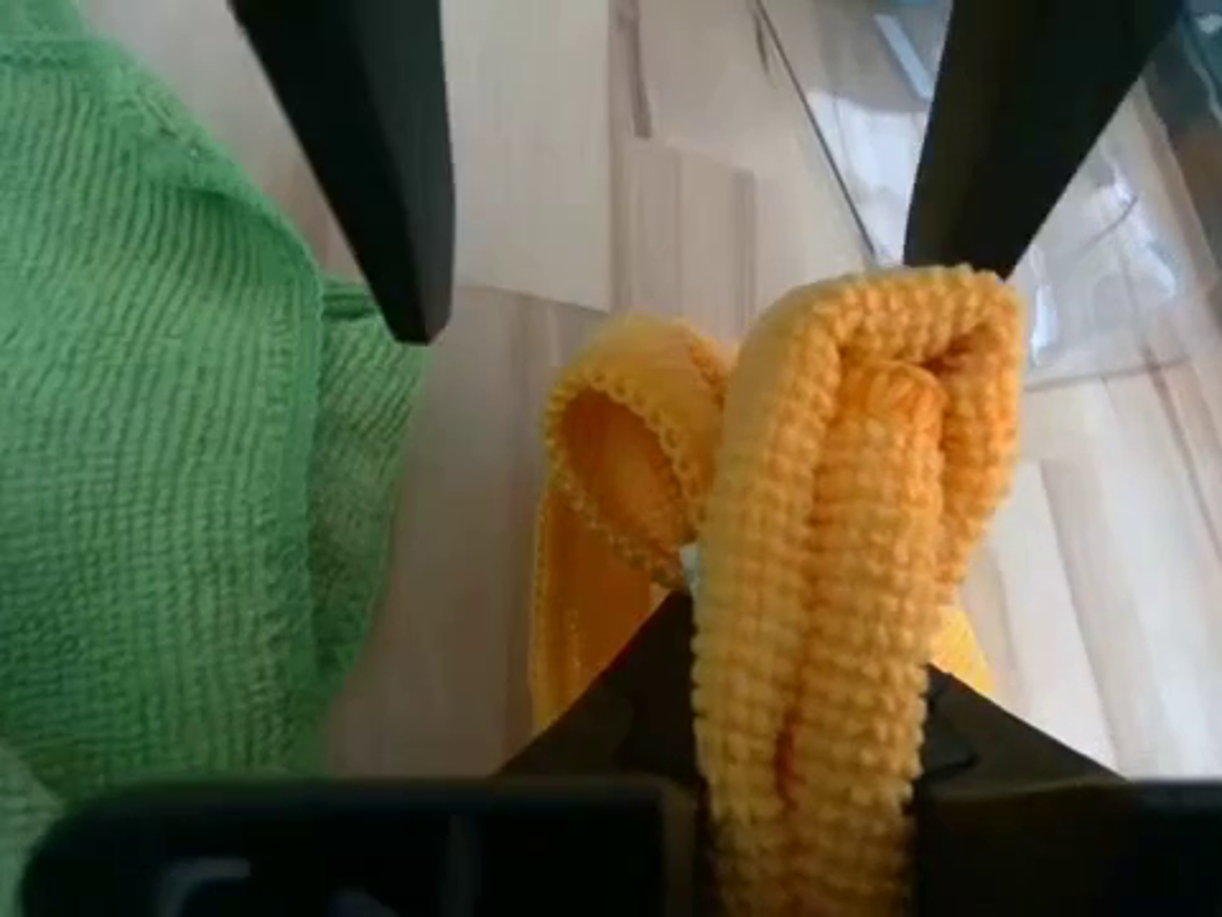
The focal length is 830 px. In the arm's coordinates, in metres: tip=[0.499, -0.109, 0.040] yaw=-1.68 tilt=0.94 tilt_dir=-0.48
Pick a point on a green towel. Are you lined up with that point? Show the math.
Green towel: pixel (143, 390)
Spot straight below the gripper: (763, 602)
Gap right in the image ≈ -0.079 m
Gap up in the image ≈ 0.020 m
Image right, in the arm's axes = (cos(yaw), sin(yaw)) = (cos(-1.68), sin(-1.68)) = (-0.109, -0.994)
Image up, in the arm's axes = (-sin(yaw), cos(yaw)) = (0.994, -0.109)
Move = gap right * image right + gap up * image up = -0.079 * (-0.109, -0.994) + 0.020 * (0.994, -0.109) = (0.028, 0.076) m
Goal = tip + move = (0.499, -0.109) + (0.028, 0.076) = (0.527, -0.033) m
Distance to move = sqrt(0.028^2 + 0.076^2) = 0.081 m
Lined up (within 0.02 m)? 0.081 >= 0.02, so no
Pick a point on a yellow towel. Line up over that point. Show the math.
Yellow towel: pixel (810, 459)
Spot straight below the gripper: (763, 602)
Gap right in the image ≈ -0.021 m, ignoring height (the point only appears right of the landing spot because of the viewpoint)
Gap up in the image ≈ -0.003 m
Image right, in the arm's axes = (cos(yaw), sin(yaw)) = (cos(-1.68), sin(-1.68)) = (-0.109, -0.994)
Image up, in the arm's axes = (-sin(yaw), cos(yaw)) = (0.994, -0.109)
Move = gap right * image right + gap up * image up = -0.021 * (-0.109, -0.994) + (-0.003) * (0.994, -0.109) = (-0.001, 0.021) m
Goal = tip + move = (0.499, -0.109) + (-0.001, 0.021) = (0.498, -0.088) m
Distance to move = sqrt((-0.001)^2 + 0.021^2) = 0.021 m
Lined up before the move (within 0.02 m)? 0.021 >= 0.02, so no
